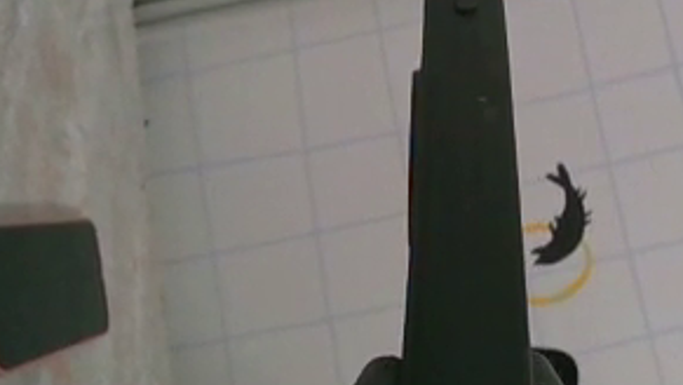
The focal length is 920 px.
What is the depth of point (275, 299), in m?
0.763
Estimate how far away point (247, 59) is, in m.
0.818
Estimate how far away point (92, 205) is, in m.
0.603
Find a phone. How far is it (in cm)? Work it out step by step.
Location: (31, 292)
Endpoints: (20, 223), (40, 357)
Span in pixels = sqrt((40 - 20)**2 + (357 - 223)**2) = 135 px
Physical span ~ 7.0 cm
Distance = focal length * physical span / span in pixels = 920 * 7.0 / 135 = 47.7 cm
